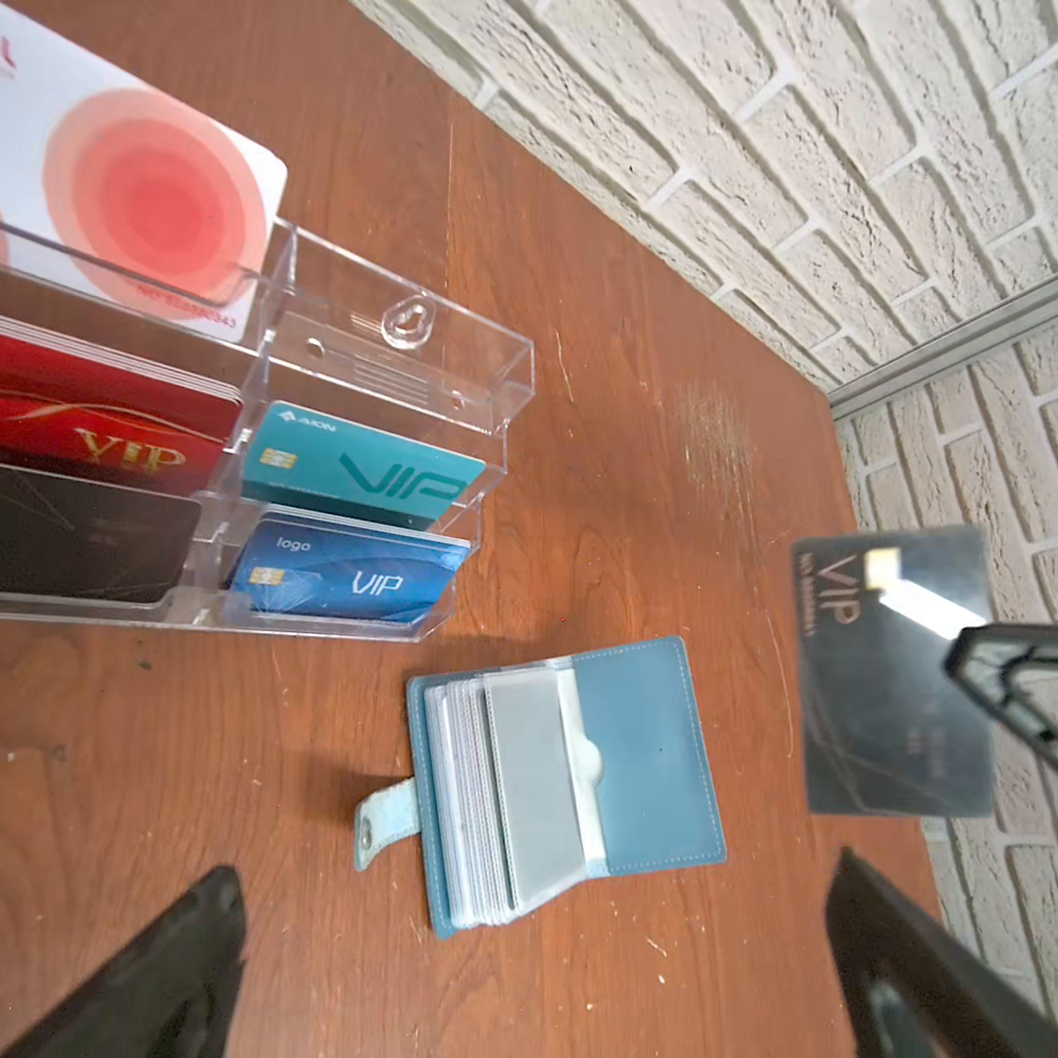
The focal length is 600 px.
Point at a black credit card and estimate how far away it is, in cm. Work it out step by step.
Pixel: (890, 677)
Opposite edges: (889, 531), (904, 815)
Apparent size = √((904 - 889)² + (815 - 531)²) = 284 px
True size ≈ 8.4 cm
Depth = focal length × true size / apparent size = 600 × 8.4 / 284 = 17.7 cm
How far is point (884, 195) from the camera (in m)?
0.551
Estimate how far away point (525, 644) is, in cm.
33.6
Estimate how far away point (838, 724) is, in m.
0.187
